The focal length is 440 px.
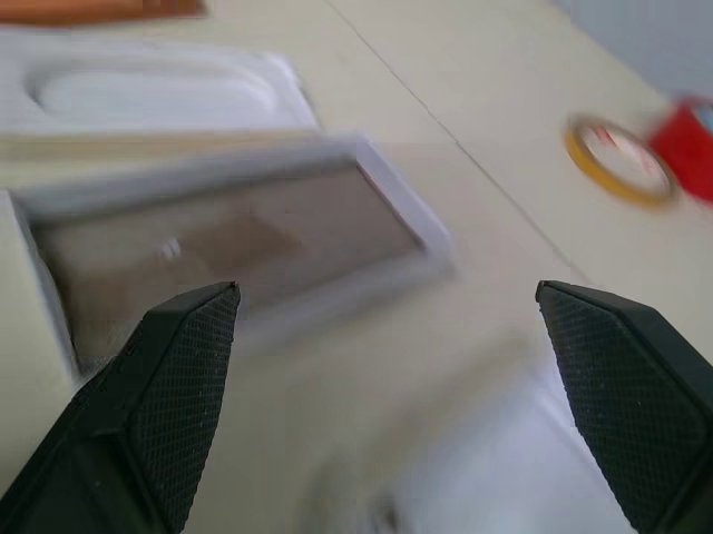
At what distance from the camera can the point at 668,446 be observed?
6.1 cm

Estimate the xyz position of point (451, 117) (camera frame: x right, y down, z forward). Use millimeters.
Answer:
(83, -124, 362)

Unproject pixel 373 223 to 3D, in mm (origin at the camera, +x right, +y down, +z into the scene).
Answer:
(13, -25, 252)

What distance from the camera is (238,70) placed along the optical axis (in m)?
0.311

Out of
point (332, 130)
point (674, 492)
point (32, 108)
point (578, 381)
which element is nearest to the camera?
point (674, 492)

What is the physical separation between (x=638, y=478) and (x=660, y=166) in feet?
1.409

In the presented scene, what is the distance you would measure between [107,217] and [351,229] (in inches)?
4.69

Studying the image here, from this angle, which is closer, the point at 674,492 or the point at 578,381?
the point at 674,492

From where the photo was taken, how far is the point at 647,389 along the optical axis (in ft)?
0.214

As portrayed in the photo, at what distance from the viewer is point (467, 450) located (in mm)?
180

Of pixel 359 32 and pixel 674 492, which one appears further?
pixel 359 32

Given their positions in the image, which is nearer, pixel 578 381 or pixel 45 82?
pixel 578 381

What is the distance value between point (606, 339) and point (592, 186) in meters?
0.339

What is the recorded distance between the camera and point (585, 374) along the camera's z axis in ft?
0.270

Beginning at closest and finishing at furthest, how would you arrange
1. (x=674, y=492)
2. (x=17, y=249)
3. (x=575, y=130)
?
(x=674, y=492)
(x=17, y=249)
(x=575, y=130)

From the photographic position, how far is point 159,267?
0.188 m

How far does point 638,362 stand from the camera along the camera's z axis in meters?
0.067

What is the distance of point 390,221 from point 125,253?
0.460 feet

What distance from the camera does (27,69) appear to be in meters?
0.240

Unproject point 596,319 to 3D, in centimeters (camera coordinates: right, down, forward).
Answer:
(4.4, 1.0, 7.8)

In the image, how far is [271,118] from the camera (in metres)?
0.285

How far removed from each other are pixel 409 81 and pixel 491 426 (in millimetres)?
297

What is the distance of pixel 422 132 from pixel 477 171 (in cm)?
5.1
